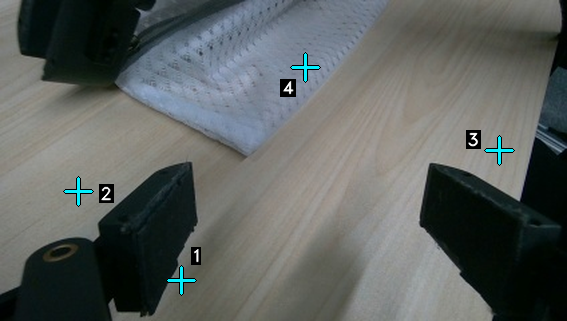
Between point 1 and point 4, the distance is 12.8cm.
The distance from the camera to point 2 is 11.6cm.
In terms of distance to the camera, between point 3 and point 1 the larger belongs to point 3.
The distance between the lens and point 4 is 17.1cm.
